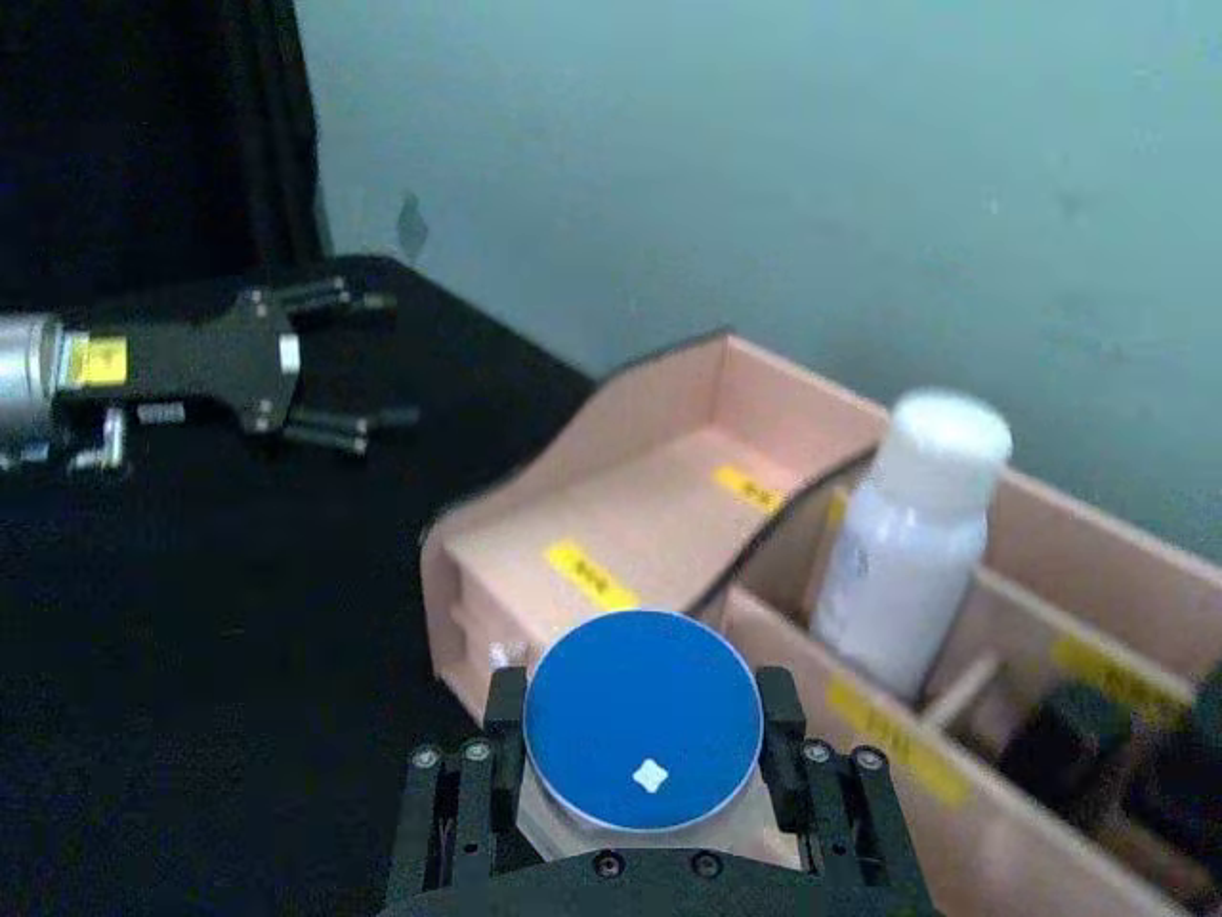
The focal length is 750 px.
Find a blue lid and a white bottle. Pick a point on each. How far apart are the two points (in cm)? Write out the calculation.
Blue lid: at (642, 702), depth ≈ 14.7 cm
White bottle: at (909, 545), depth ≈ 23.1 cm
Offset across the image ≈ 8.9 cm
Depth offset = 23.1 - 14.7 = 8.4 cm
Total distance = √(offset across the image² + depth offset²) = √(8.9² + 8.4²) = 12.2 cm
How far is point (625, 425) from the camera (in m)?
0.37
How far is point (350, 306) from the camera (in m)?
0.39
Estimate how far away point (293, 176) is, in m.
0.89
